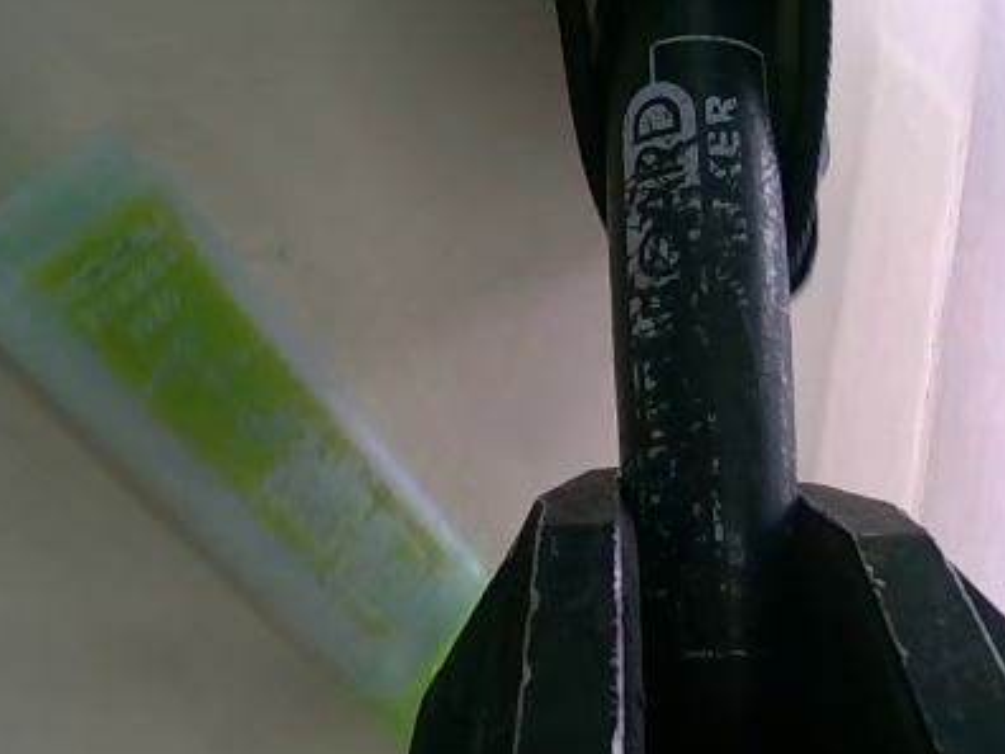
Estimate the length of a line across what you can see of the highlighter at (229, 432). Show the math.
Actual size ≈ 2.4 cm
Edge pixels: (160, 503), (297, 364)
Size in pixels = sqrt((297 - 160)^2 + (503 - 364)^2) = 195 px
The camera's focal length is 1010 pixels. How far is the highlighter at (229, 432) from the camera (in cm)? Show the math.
Distance from the camera = focal length * actual size / size in pixels = 1010 * 2.4 / 195 = 12.4 cm
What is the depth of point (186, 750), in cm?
12.5
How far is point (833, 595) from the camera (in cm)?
7.7
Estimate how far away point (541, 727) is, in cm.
6.0
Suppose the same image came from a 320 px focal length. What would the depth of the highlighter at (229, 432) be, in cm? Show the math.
Distance from the camera = focal length * actual size / size in pixels = 320 * 2.4 / 195 = 3.9 cm
